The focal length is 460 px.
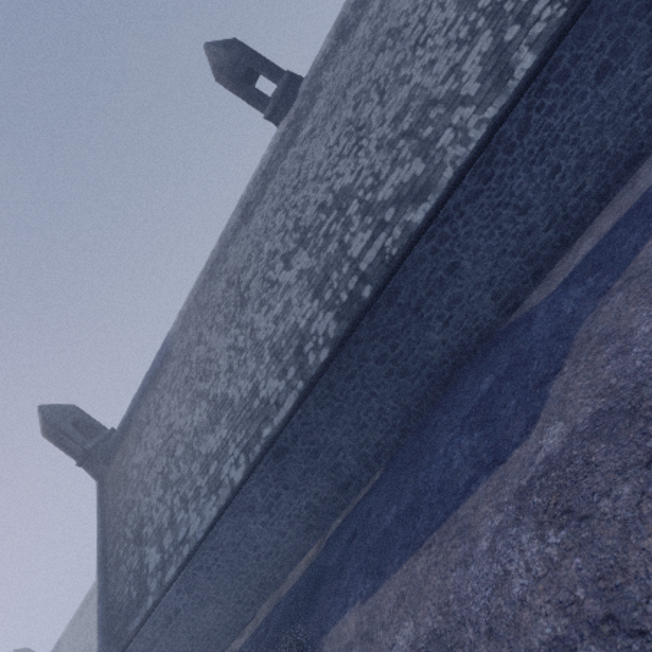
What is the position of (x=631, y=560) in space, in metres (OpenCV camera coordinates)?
(2.52, 1.92, 3.87)

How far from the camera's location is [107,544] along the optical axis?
68.3 ft

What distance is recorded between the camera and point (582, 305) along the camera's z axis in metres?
7.51

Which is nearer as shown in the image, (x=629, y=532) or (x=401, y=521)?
(x=629, y=532)

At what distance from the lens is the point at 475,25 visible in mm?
10029

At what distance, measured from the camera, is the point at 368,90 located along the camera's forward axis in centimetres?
1302

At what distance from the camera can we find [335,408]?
12341mm

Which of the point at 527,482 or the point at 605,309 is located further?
the point at 605,309

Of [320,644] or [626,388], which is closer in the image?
[626,388]

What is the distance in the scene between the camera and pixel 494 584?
17.4 ft

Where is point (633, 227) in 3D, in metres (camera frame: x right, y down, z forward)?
(5.14, -1.66, 7.49)

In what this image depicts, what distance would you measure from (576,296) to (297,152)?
10.8 m

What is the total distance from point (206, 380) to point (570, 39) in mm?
14218

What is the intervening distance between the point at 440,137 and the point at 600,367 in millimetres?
6471

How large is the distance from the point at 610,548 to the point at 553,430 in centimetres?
209

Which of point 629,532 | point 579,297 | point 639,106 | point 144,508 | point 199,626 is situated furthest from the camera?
point 144,508

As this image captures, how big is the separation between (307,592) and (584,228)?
10.6 metres

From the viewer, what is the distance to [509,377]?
8.41 meters

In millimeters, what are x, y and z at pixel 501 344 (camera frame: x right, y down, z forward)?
(3790, 360, 9907)

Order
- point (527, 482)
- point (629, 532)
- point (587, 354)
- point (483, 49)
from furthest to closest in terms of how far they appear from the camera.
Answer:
point (483, 49) > point (587, 354) > point (527, 482) > point (629, 532)

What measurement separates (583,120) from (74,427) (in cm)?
2470

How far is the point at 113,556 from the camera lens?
788 inches

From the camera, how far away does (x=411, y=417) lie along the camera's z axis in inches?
467
